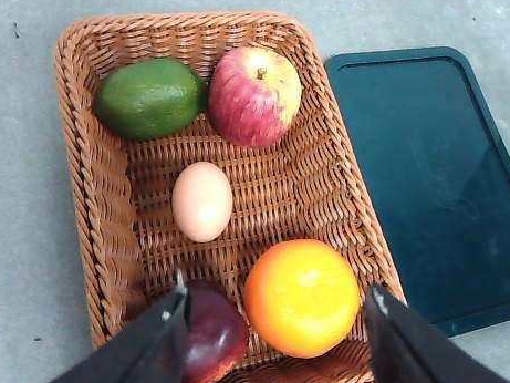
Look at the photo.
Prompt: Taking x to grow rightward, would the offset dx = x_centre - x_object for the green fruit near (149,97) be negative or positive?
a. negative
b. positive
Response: b

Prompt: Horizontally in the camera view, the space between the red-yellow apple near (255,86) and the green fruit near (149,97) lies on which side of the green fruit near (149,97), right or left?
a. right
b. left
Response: a

